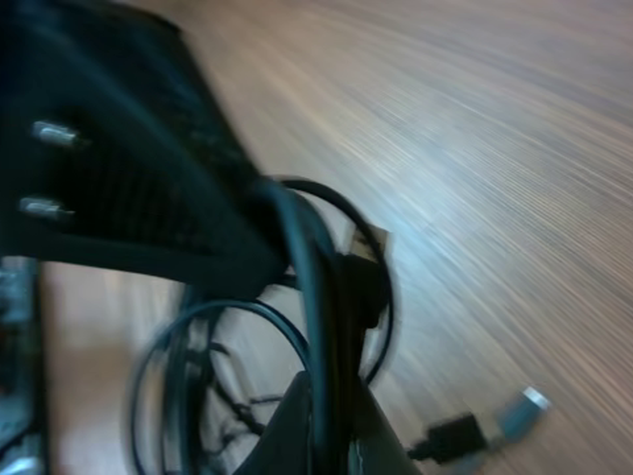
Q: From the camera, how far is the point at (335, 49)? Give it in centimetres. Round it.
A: The point at (335, 49) sits about 49 cm away.
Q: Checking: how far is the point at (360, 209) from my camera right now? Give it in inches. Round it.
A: About 14 in.
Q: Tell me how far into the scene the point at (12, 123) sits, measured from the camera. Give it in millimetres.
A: Its depth is about 100 mm.
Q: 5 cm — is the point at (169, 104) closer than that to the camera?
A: no
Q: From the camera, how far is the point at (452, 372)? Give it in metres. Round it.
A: Maybe 0.25 m.
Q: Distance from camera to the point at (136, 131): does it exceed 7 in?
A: no
